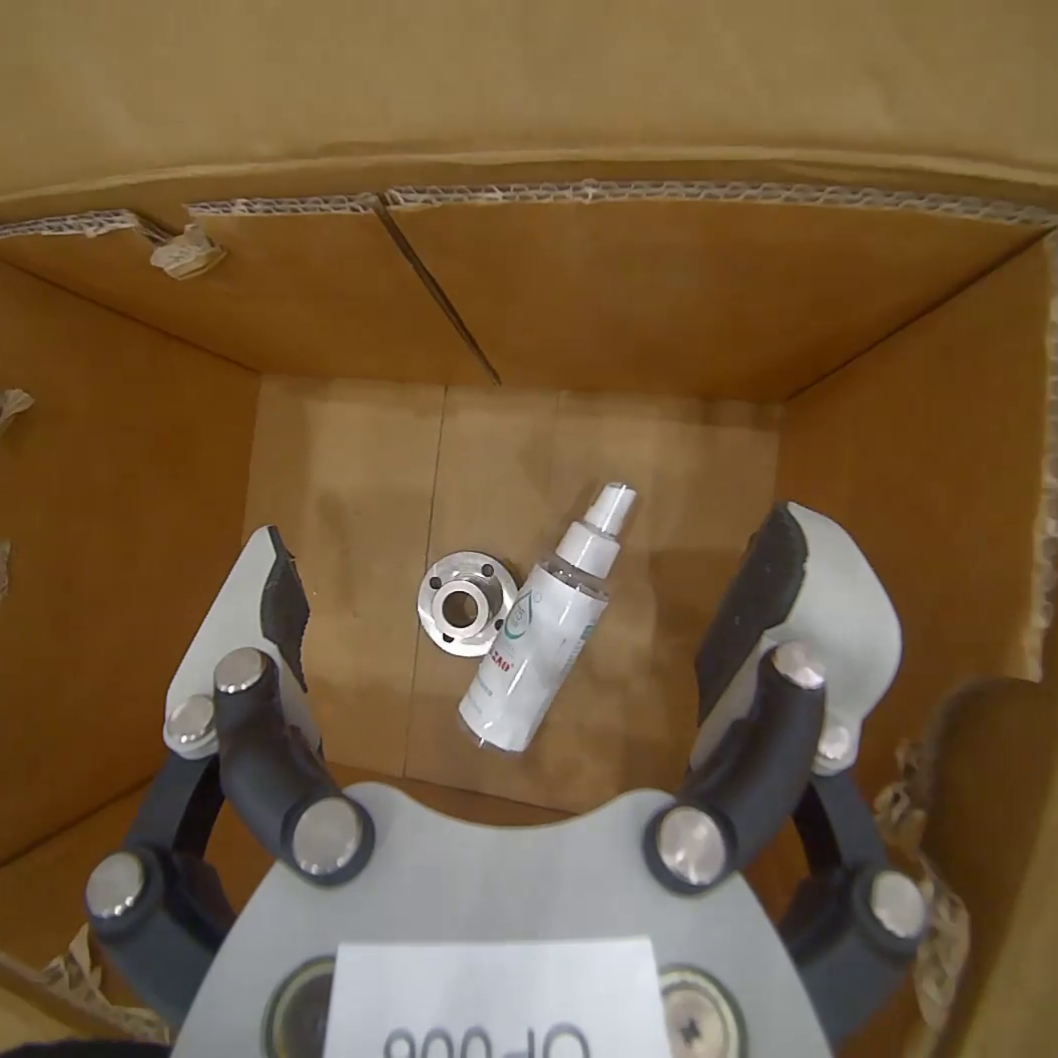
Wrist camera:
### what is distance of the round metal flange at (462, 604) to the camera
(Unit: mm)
About 251 millimetres.

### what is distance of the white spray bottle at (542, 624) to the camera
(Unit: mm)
About 209 millimetres.

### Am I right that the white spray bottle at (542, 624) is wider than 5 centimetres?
No

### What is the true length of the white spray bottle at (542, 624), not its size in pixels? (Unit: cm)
Around 13.3 centimetres, longest side.

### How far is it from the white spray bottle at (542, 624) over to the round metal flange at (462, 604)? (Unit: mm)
About 58 millimetres.

